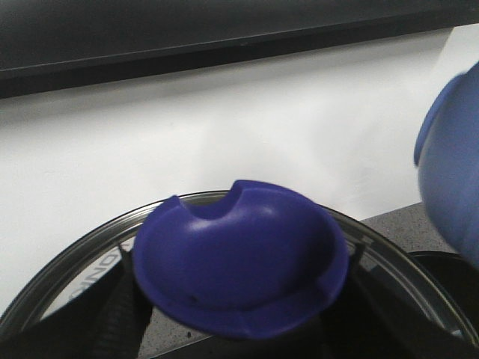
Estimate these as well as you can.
**Question:** How wide do my fingers need to spread to hold the deep blue cupped knob at column 250, row 263?
**Answer:** 59 mm.

**Question:** Estimate the real-world distance between the deep blue cupped knob at column 250, row 263 and the light-blue bowl at column 446, row 151.
**Answer:** 145 mm.

**Question:** From this vantage point, how far off is the light-blue bowl?
**Answer:** 202 mm.

